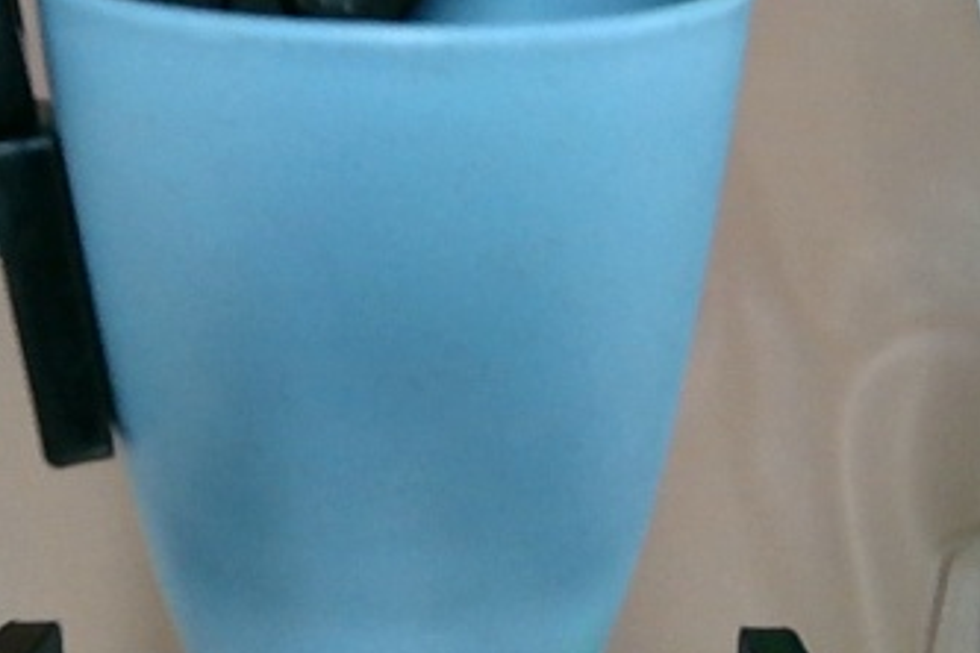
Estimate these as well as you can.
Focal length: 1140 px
### How far vertically does the small light-blue plastic cup at x=398, y=254 sit from the gripper's forward line, in the gripper's own frame?
63 millimetres up

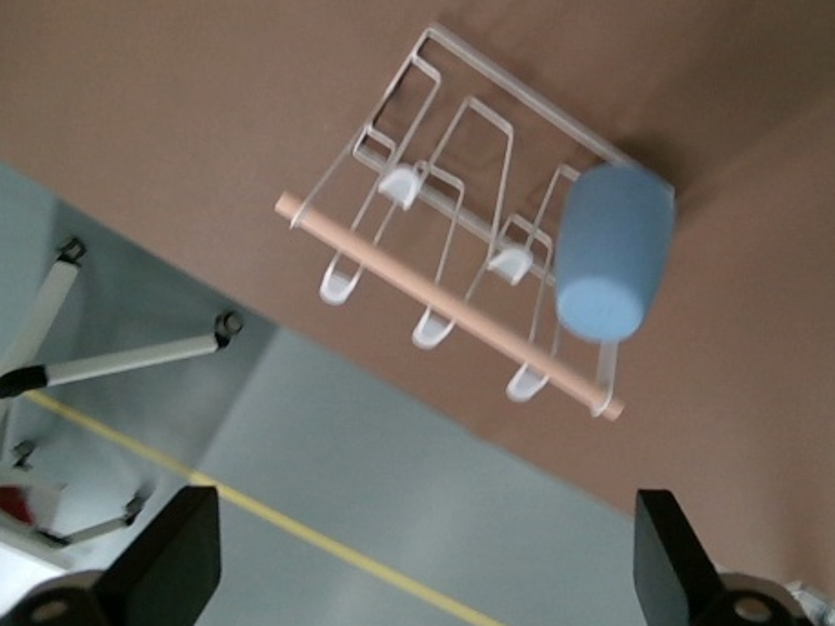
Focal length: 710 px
### How far vertically does the wooden dowel at x=373, y=259 sit from the gripper's forward line, in the gripper's own frame?
26 millimetres up

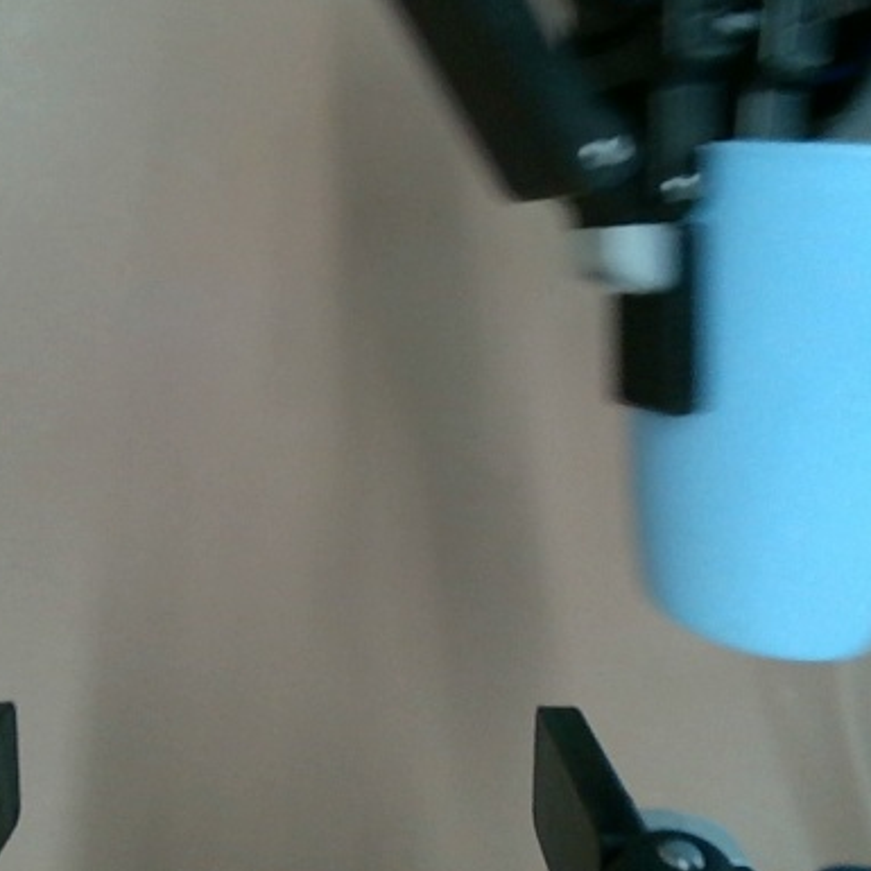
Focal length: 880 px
### How far vertically does the small light-blue plastic cup at x=867, y=268 sit from the gripper's forward line, in the gripper's own frame?
85 millimetres up

